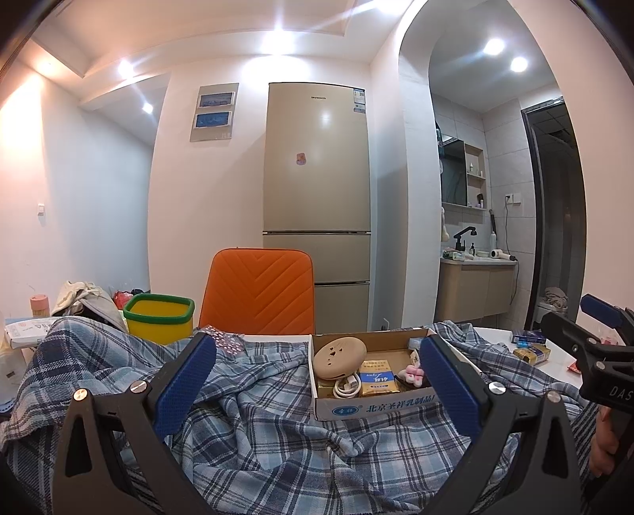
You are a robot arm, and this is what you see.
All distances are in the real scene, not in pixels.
From the spot at (x=440, y=239) to the spot at (x=431, y=127) it is 70 centimeters.
The spot at (x=410, y=110) and the spot at (x=282, y=267) are 125 centimeters apart.
Measured point to point, the spot at (x=400, y=404) and the spot at (x=369, y=433) are 6 centimeters apart.
The range from the camera to the spot at (x=282, y=267) is 72 centimeters.
The camera is separated from the spot at (x=410, y=110) by 118 centimeters.
In camera coordinates, the spot at (x=440, y=239) has a depth of 130 centimeters.
The range from the camera to the spot at (x=431, y=127) is 121 centimeters.
Given the spot at (x=400, y=404) and the spot at (x=369, y=433), the farther one from the lens is the spot at (x=400, y=404).
